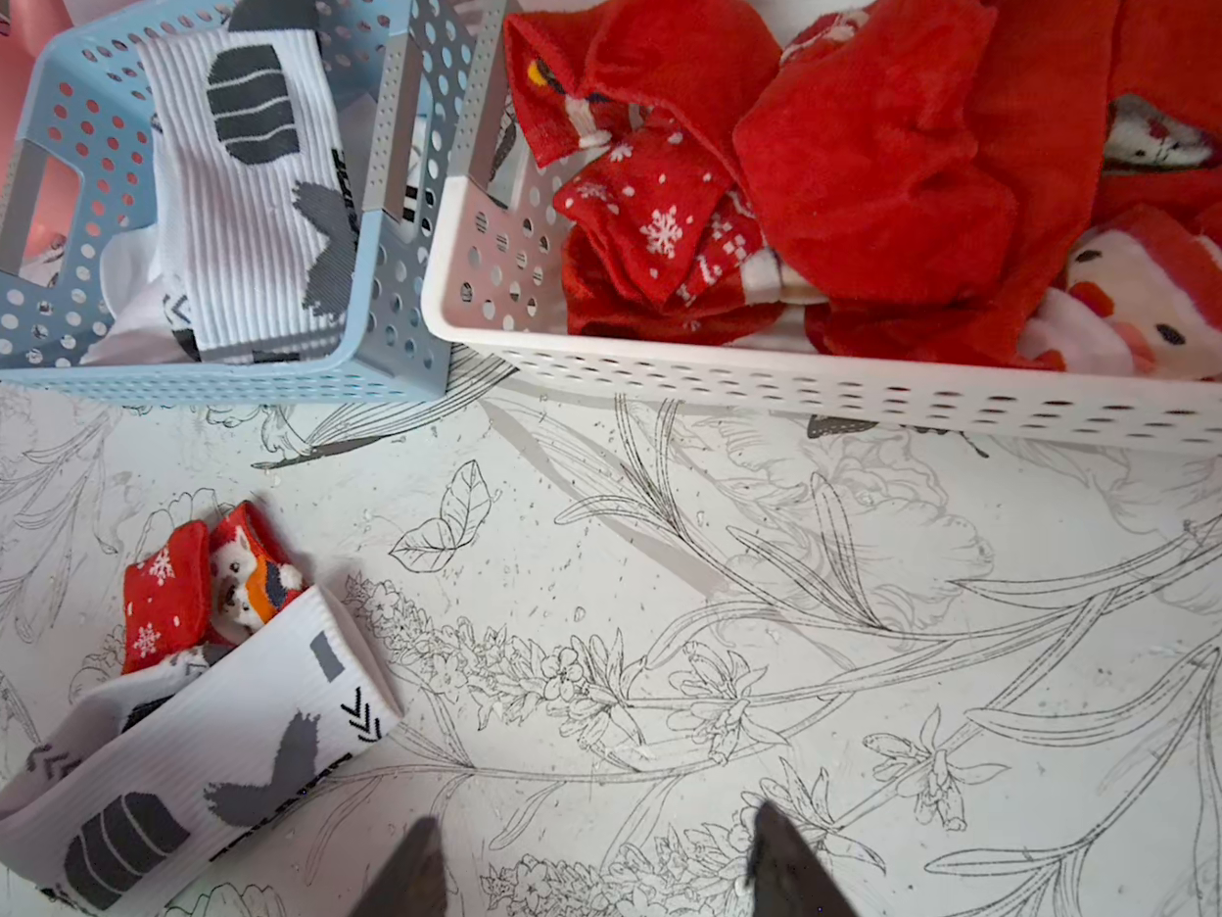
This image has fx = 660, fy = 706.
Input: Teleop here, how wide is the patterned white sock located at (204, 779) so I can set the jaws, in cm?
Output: 10.2 centimeters
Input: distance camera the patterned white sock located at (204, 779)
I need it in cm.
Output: 33.5 centimeters
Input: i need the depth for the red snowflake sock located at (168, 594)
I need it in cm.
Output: 37.1 centimeters
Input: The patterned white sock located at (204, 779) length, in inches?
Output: 8.1 inches
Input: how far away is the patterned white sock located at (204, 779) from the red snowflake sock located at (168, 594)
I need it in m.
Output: 0.098 meters
